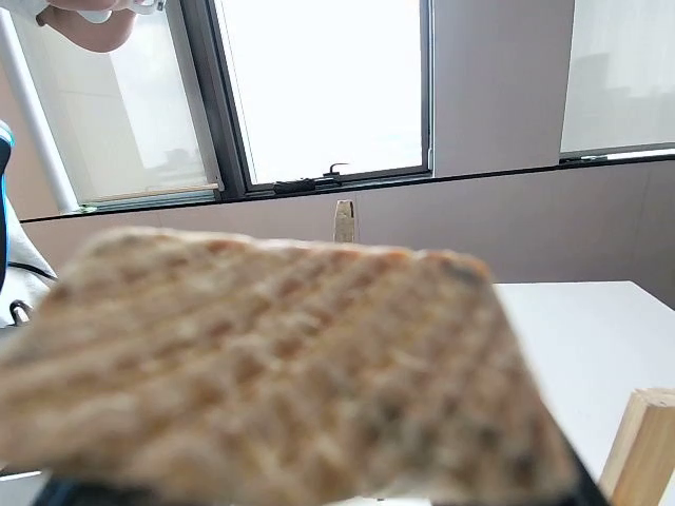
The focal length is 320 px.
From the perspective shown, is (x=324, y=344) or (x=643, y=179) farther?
(x=643, y=179)

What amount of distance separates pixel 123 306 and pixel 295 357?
3.6cm

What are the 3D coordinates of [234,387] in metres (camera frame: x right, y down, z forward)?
(-0.017, 0.021, 0.057)

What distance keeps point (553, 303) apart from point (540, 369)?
257mm

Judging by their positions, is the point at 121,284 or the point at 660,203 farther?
the point at 660,203

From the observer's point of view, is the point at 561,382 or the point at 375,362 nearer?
the point at 375,362

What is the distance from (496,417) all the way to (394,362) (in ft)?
0.065

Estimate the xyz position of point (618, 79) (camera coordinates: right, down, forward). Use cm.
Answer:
(110.9, -73.4, 120.5)

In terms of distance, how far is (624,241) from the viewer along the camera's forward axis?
1269 millimetres

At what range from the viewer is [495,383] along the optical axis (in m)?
0.061

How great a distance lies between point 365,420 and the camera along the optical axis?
59 millimetres

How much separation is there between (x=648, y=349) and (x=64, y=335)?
81.5cm

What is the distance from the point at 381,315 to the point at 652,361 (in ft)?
2.410

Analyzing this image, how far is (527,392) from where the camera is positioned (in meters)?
0.060

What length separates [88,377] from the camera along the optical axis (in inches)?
2.27

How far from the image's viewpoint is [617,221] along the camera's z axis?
1.254 m

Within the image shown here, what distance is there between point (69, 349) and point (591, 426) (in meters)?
0.610

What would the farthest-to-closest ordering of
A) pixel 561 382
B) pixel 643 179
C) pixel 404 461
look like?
pixel 643 179 > pixel 561 382 > pixel 404 461

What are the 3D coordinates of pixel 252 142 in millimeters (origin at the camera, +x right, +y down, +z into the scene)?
(-385, -655, 1631)

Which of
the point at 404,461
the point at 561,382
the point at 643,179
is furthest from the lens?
the point at 643,179

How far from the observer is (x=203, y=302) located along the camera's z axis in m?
0.062

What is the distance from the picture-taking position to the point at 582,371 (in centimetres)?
54.8

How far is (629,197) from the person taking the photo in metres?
1.218
